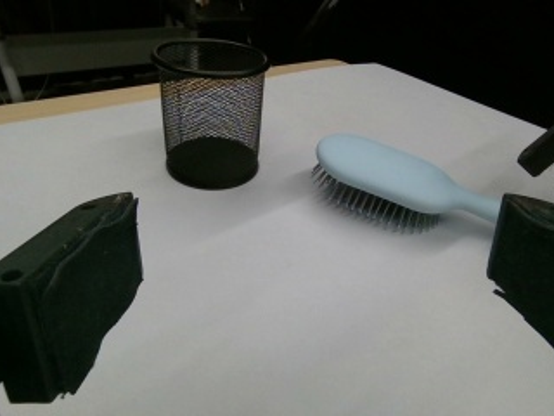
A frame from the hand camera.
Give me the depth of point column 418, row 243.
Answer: 29 cm
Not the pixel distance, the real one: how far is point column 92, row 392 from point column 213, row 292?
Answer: 8 cm
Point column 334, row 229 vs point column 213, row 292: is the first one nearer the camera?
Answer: no
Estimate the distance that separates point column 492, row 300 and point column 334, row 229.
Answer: 12 cm
